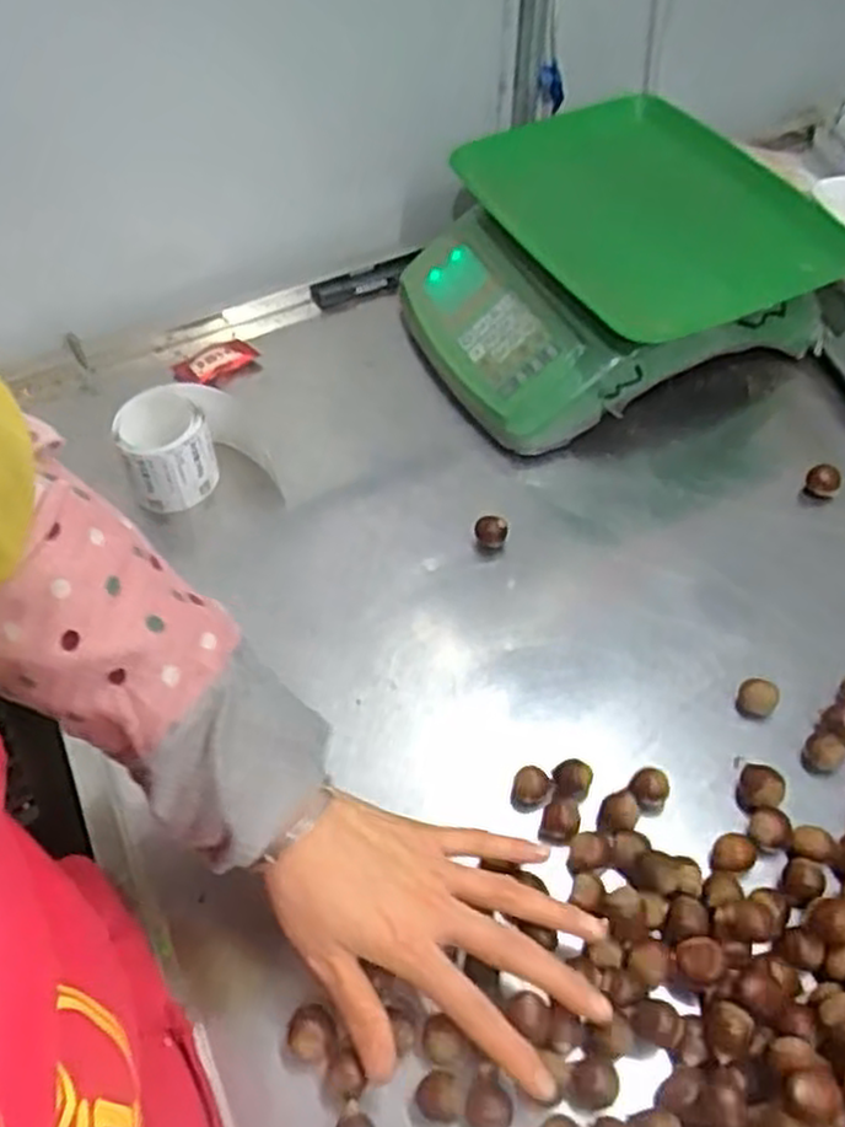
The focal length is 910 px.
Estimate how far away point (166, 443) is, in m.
0.670
